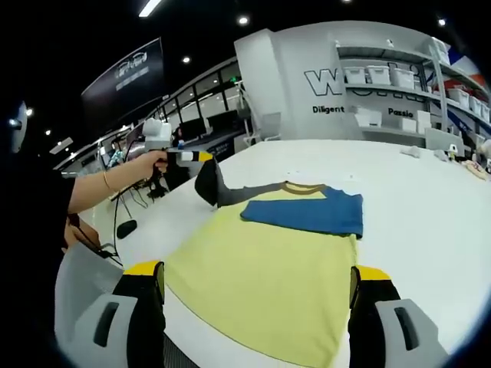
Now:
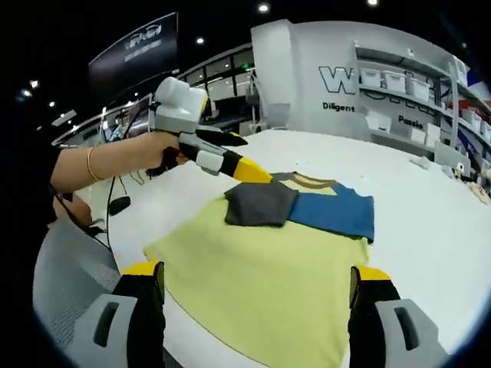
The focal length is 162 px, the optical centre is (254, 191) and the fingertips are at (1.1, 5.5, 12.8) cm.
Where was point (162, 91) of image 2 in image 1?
[147, 125]
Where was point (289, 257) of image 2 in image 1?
[282, 258]
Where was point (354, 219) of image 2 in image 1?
[342, 218]
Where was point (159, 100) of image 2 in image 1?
[145, 132]
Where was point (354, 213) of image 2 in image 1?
[342, 213]
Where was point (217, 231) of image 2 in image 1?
[217, 242]
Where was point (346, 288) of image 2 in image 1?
[338, 284]
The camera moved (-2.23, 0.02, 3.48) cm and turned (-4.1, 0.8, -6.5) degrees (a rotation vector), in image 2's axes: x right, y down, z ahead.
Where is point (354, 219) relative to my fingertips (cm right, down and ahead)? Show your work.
Same point in image 1: (342, 218)
Lens distortion: too large to triangulate
Depth ≈ 27.6 cm
Right of the camera ≈ 19.8 cm
Down from the camera ≈ 5.5 cm
From the fingertips = (right, down, depth) − fingertips = (19.8, 5.5, 27.6) − (1.1, 5.5, 12.8) = (18.7, 0.0, 14.8) cm
Would the fingertips close on that exact spot? no
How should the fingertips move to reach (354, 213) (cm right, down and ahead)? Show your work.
Same point in image 1: (342, 213)
Lens distortion: too large to triangulate
Depth ≈ 29.2 cm
Right of the camera ≈ 20.9 cm
Down from the camera ≈ 4.5 cm
From the fingertips = (right, down, depth) − fingertips = (20.9, 4.5, 29.2) − (1.1, 5.5, 12.8) = (19.8, -1.0, 16.4) cm
Would the fingertips close on that exact spot? no
